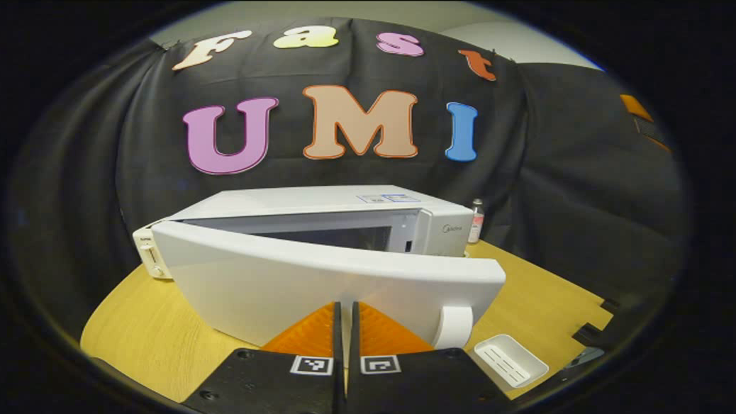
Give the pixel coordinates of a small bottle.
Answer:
(477, 220)

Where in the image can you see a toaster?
(145, 254)

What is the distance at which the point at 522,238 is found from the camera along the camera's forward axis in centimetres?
87.1

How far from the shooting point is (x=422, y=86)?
627 millimetres

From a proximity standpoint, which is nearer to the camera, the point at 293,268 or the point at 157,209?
the point at 293,268

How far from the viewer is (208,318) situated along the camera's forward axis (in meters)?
0.217

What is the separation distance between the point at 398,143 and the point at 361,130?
0.120 meters

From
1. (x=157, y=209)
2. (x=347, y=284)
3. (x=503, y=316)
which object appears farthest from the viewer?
(x=157, y=209)

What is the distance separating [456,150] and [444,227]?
0.566 metres

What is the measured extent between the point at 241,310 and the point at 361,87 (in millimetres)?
691

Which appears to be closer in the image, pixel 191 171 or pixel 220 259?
pixel 220 259

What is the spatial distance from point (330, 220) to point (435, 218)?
12.4 centimetres

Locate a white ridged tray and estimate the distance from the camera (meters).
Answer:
(510, 359), 0.219 meters

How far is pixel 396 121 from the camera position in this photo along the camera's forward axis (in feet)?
2.094

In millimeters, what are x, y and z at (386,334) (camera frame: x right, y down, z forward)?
(11, 74, 100)

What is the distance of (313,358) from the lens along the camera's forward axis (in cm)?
6.8

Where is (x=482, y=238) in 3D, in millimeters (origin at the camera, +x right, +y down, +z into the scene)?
(492, 142, 870)

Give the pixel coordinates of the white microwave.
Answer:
(318, 203)

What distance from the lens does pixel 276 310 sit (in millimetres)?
168

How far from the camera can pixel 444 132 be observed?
2.277 ft

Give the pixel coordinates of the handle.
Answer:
(454, 327)

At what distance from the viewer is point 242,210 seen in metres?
0.233

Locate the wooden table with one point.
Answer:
[141,318]
